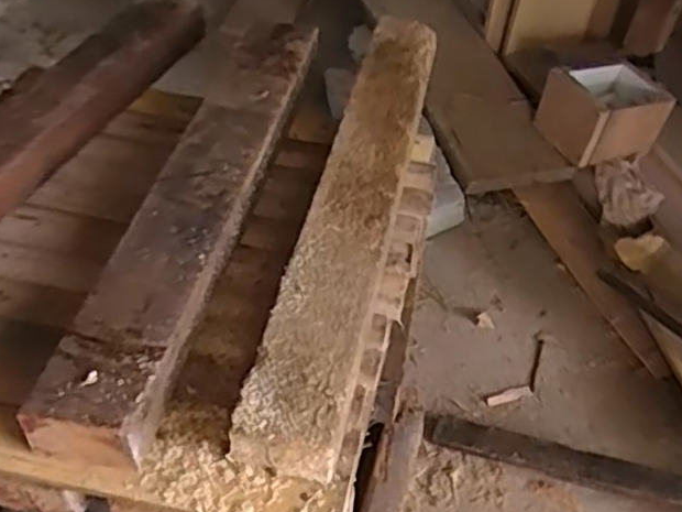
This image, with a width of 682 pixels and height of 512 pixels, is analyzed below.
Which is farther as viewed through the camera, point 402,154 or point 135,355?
point 402,154

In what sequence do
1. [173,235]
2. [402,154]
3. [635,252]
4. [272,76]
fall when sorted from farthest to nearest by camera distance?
[635,252] > [272,76] > [402,154] > [173,235]

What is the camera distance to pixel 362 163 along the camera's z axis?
0.560m

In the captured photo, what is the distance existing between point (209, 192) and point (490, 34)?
3.546ft

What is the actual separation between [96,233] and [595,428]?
0.651 meters

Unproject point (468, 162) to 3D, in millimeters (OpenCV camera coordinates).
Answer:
(197, -145, 1187)

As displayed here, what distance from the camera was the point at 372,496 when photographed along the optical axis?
2.559 feet

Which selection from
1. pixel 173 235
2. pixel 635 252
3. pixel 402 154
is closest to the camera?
pixel 173 235

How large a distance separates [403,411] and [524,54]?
827mm

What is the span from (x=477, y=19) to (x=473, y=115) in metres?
0.397

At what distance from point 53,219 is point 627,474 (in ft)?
2.097

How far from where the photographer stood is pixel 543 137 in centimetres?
125.1

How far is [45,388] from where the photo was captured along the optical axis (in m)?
0.402

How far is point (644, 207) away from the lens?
3.738 feet

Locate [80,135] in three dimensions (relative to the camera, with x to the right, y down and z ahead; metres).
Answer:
(-0.201, -0.093, 0.601)

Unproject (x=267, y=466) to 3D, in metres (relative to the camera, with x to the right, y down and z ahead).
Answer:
(-0.040, 0.115, 0.421)

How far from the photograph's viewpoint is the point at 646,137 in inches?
47.79

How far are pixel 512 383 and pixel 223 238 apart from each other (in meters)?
0.578

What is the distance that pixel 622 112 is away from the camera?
1146mm

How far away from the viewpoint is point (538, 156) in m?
1.223

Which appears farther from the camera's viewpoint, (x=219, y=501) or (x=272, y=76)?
(x=272, y=76)

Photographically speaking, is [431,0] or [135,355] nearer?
[135,355]

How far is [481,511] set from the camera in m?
0.842
